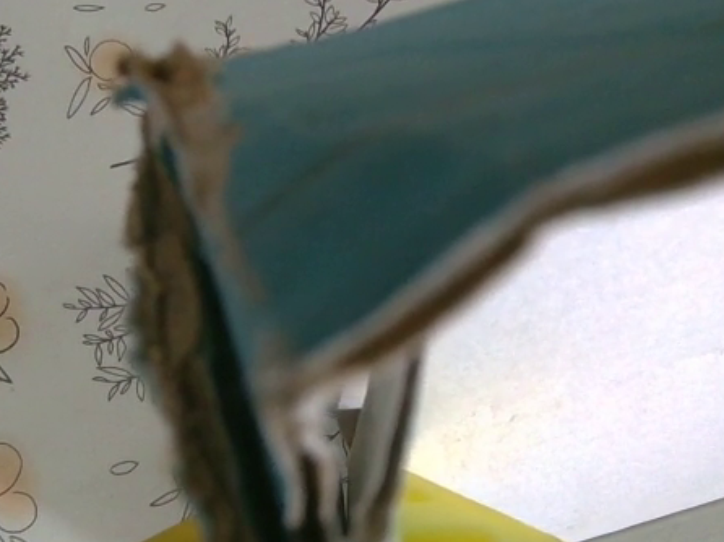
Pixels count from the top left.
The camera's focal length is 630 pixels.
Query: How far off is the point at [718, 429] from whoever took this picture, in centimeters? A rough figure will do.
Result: 13
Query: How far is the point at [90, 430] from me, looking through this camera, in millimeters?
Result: 136
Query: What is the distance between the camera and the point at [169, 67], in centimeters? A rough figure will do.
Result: 14
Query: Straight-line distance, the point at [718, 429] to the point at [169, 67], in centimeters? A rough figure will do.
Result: 14
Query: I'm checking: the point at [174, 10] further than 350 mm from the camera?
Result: no
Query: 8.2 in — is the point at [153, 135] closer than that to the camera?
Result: yes
